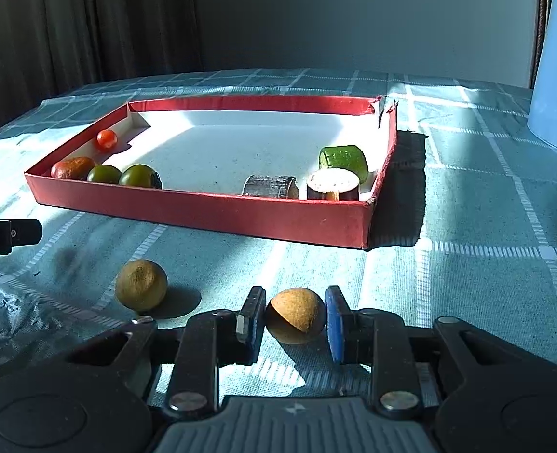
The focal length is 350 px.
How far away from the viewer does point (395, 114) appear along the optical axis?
1.036ft

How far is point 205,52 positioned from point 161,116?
42.92 inches

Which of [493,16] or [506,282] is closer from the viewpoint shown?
[506,282]

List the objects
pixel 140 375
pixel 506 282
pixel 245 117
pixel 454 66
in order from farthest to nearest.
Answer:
1. pixel 454 66
2. pixel 245 117
3. pixel 506 282
4. pixel 140 375

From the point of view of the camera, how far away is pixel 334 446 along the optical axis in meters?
0.048

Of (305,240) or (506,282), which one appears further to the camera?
(305,240)

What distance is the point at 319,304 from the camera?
135 millimetres

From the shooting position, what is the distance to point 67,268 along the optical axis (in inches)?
8.88

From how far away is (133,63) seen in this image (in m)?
1.076

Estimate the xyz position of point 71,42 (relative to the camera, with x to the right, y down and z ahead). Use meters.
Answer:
(-0.628, -0.538, 0.848)

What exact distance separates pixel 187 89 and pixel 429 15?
0.786 m

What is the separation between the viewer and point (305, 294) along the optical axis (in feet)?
0.448

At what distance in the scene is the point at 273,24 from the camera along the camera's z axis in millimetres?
1140

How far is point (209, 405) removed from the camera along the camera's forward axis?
59 mm

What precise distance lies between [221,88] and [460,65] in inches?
30.74

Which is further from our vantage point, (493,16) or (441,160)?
(493,16)

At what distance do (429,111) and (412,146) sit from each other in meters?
0.123

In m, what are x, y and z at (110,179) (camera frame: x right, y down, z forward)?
(-0.137, -0.036, 0.269)

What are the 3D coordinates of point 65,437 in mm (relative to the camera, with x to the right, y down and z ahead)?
(-34, 34, 43)

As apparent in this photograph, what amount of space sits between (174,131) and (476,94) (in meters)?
0.461

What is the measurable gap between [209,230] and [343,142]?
0.166 metres

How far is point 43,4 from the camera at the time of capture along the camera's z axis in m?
0.750

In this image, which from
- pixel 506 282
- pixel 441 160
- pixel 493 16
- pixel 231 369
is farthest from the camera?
pixel 493 16
